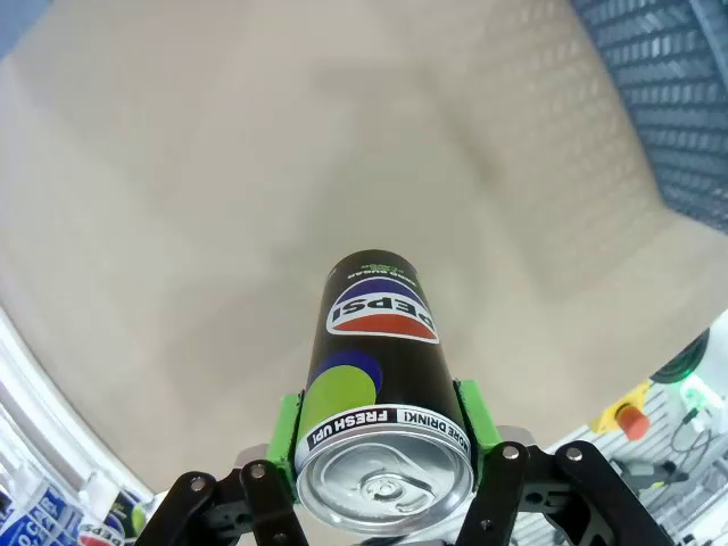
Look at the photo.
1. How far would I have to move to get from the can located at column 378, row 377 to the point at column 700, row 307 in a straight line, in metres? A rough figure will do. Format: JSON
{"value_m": 0.40}
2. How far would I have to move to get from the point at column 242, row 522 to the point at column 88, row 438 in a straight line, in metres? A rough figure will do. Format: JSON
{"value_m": 0.34}
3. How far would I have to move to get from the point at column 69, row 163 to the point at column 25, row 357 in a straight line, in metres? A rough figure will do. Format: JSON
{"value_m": 0.19}
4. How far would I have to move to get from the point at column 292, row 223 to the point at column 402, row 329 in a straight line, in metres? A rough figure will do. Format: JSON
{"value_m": 0.16}
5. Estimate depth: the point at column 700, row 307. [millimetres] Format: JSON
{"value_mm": 329}
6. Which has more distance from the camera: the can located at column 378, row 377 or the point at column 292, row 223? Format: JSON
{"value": "point at column 292, row 223"}
